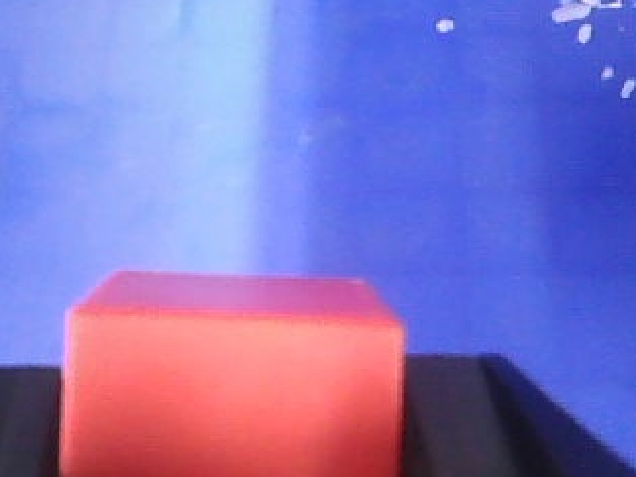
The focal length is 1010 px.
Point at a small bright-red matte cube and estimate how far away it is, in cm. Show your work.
Pixel: (233, 404)
Opposite edges: (63, 460), (397, 472)
Apparent size = √((397 - 63)² + (472 - 460)²) = 334 px
Real size ≈ 3.3 cm
Depth = focal length · real size / apparent size = 1010 · 3.3 / 334 = 10.0 cm
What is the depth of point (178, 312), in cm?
10.0
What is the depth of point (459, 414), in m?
0.103
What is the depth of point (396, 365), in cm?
9.9
